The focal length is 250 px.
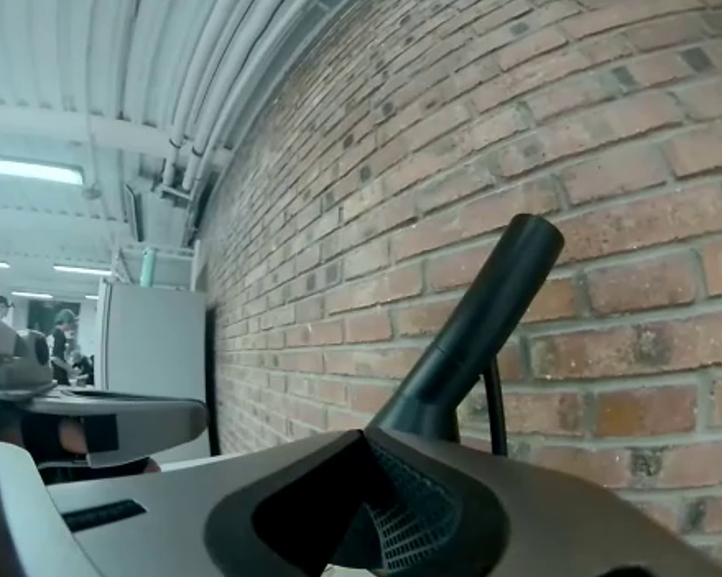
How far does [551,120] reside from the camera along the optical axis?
0.729ft

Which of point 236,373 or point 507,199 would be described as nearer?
point 507,199

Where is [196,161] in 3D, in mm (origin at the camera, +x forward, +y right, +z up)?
(1481, -1148, 892)

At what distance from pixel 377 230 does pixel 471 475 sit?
39.0 cm

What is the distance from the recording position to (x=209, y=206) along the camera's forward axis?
2063mm

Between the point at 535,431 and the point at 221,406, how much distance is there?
1.324 metres

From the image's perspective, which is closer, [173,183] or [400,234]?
[400,234]

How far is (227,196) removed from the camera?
4.758ft

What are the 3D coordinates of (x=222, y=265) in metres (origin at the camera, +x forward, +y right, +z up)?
(1.266, -0.751, 0.131)

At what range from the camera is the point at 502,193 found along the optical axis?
0.267 meters

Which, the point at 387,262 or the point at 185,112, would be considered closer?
the point at 387,262

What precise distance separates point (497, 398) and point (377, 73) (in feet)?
2.216

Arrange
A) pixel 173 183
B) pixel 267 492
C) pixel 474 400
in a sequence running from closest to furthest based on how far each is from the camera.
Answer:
pixel 267 492, pixel 474 400, pixel 173 183

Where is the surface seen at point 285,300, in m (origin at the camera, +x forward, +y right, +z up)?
(0.641, -0.199, -0.029)

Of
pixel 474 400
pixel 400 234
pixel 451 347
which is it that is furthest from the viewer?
pixel 400 234

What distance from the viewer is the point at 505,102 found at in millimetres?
267

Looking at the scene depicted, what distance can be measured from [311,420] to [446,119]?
0.626 metres

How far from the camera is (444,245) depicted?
1.048 ft

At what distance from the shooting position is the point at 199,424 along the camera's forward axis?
4.74 inches

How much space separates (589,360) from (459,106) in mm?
384

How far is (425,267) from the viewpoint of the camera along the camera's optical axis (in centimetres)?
33.9

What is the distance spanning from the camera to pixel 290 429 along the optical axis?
566 mm

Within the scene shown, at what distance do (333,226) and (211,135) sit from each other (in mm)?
1442
